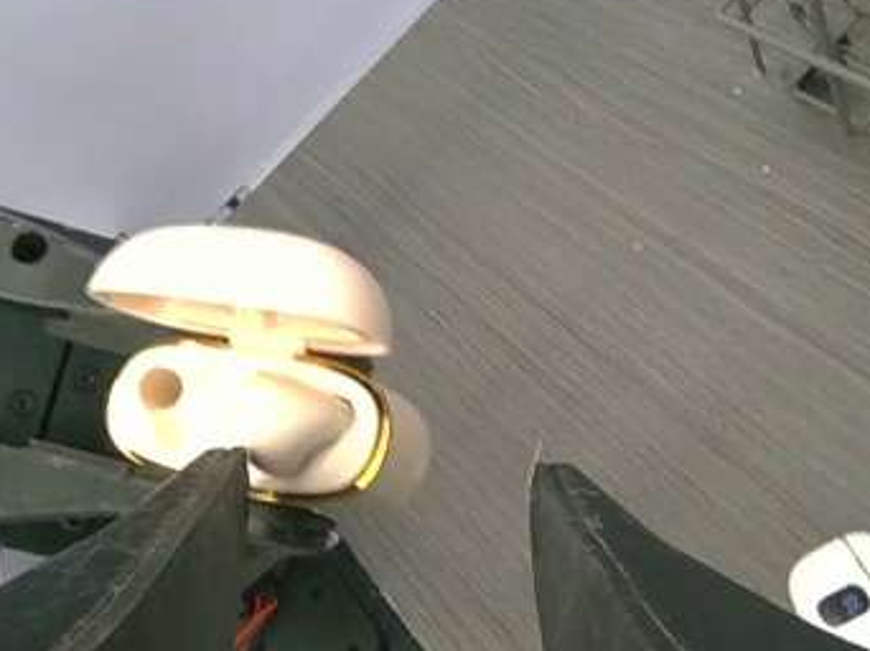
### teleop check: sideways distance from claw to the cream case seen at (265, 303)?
Left: 17 millimetres

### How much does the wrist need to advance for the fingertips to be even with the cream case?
18 millimetres

